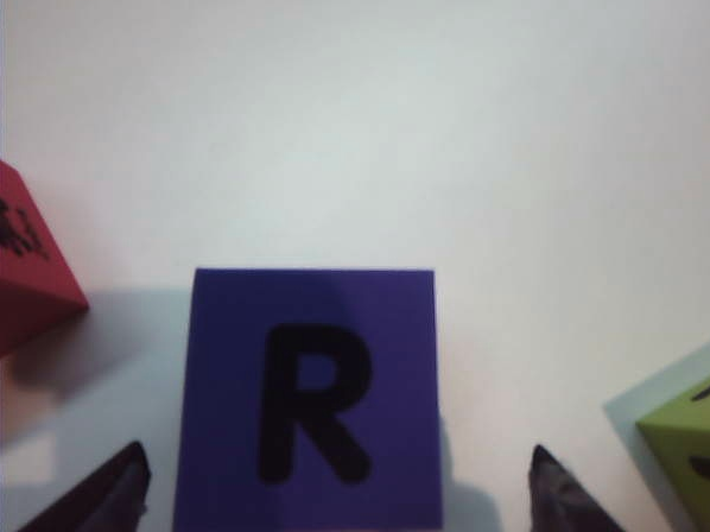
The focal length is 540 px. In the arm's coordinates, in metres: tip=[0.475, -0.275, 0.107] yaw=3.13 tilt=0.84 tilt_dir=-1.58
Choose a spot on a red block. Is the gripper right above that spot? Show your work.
Red block: pixel (39, 291)
Where the gripper would land: (340, 461)
Gap right in the image ≈ -0.078 m
Gap up in the image ≈ 0.037 m
Image right, in the arm's axes = (cos(yaw), sin(yaw)) = (cos(3.13), sin(3.13)) = (-1.000, 0.012)
Image up, in the arm's axes = (-sin(yaw), cos(yaw)) = (-0.012, -1.000)
Move = gap right · image right + gap up · image up = -0.078 · (-1.000, 0.012) + 0.037 · (-0.012, -1.000) = (0.078, -0.038) m
New position = tip + move = (0.475, -0.275) + (0.078, -0.038) = (0.553, -0.313) m
Distance to move = √(0.078² + (-0.038)²) = 0.087 m
Lined up (within 0.02 m)? 0.087 ≥ 0.02, so no
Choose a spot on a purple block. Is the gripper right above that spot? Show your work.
Purple block: pixel (234, 487)
Where the gripper would land: (340, 461)
Gap right in the image ≈ -0.019 m
Gap up in the image ≈ -0.004 m
Image right, in the arm's axes = (cos(yaw), sin(yaw)) = (cos(3.13), sin(3.13)) = (-1.000, 0.012)
Image up, in the arm's axes = (-sin(yaw), cos(yaw)) = (-0.012, -1.000)
Move = gap right · image right + gap up · image up = -0.019 · (-1.000, 0.012) + (-0.004) · (-0.012, -1.000) = (0.019, 0.004) m
New position = tip + move = (0.475, -0.275) + (0.019, 0.004) = (0.494, -0.271) m
Distance to move = √(0.019² + 0.004²) = 0.019 m
Lined up (within 0.02 m)? 0.019 < 0.02, so yes
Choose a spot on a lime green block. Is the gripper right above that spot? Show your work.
Lime green block: pixel (702, 436)
Where the gripper would land: (340, 461)
Gap right in the image ≈ 0.084 m
Gap up in the image ≈ 0.007 m
Image right, in the arm's axes = (cos(yaw), sin(yaw)) = (cos(3.13), sin(3.13)) = (-1.000, 0.012)
Image up, in the arm's axes = (-sin(yaw), cos(yaw)) = (-0.012, -1.000)
Move = gap right · image right + gap up · image up = 0.084 · (-1.000, 0.012) + 0.007 · (-0.012, -1.000) = (-0.084, -0.006) m
New position = tip + move = (0.475, -0.275) + (-0.084, -0.006) = (0.391, -0.281) m
Distance to move = √((-0.084)² + (-0.006)²) = 0.084 m
Lined up (within 0.02 m)? 0.084 ≥ 0.02, so no
